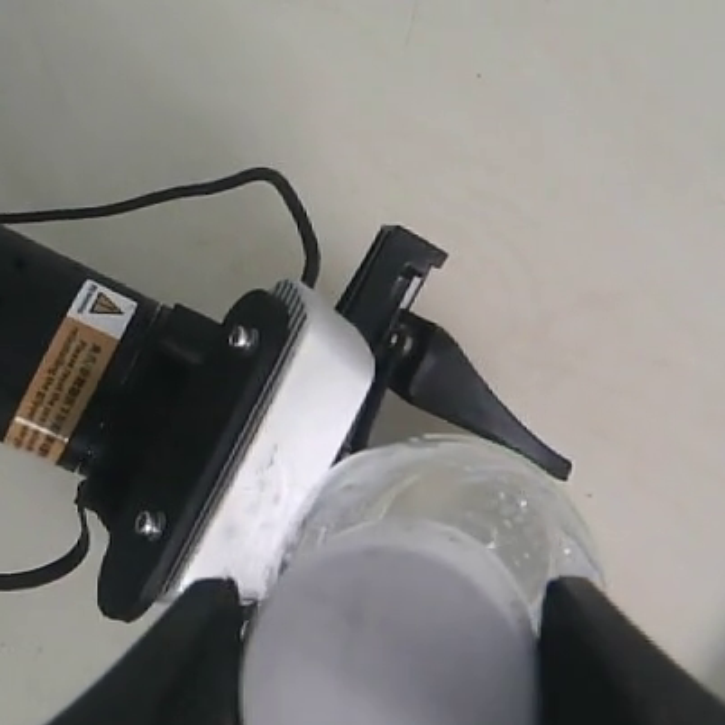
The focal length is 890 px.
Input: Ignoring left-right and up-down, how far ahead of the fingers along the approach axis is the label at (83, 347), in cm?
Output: About 13.4 cm along the axis.
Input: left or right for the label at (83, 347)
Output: Confirmed: left.
